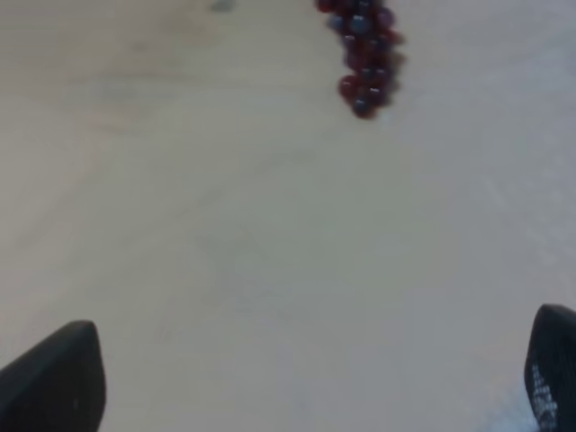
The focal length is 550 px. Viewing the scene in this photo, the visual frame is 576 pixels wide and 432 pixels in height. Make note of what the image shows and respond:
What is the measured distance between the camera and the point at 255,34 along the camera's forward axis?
1.669 ft

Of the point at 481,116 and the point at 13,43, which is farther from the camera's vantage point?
the point at 13,43

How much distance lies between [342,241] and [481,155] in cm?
13.8

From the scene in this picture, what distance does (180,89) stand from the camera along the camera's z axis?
47.2 cm

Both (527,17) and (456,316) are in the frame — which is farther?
(527,17)

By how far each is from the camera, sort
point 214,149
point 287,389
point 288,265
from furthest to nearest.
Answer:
point 214,149
point 288,265
point 287,389

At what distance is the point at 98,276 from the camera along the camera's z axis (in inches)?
14.99

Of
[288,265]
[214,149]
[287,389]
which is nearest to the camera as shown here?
[287,389]

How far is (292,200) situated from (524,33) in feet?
0.919

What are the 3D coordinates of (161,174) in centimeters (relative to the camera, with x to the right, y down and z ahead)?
(-9.8, -3.1, 42.6)

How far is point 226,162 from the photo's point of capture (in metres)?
0.433

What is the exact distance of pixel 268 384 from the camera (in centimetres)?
34.3

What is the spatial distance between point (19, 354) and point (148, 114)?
0.209 metres

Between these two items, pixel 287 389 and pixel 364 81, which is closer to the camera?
pixel 287 389

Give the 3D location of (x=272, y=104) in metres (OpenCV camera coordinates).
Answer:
(-0.013, -0.092, 0.464)

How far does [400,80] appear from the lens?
479 millimetres

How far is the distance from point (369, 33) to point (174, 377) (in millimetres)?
321

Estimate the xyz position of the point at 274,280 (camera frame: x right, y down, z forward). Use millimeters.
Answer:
(-9, 46, 380)

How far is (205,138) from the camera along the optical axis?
0.445 metres

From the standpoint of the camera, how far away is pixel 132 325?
36.2 centimetres

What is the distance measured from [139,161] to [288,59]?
164 mm

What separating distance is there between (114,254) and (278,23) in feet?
0.879

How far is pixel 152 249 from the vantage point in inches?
15.42
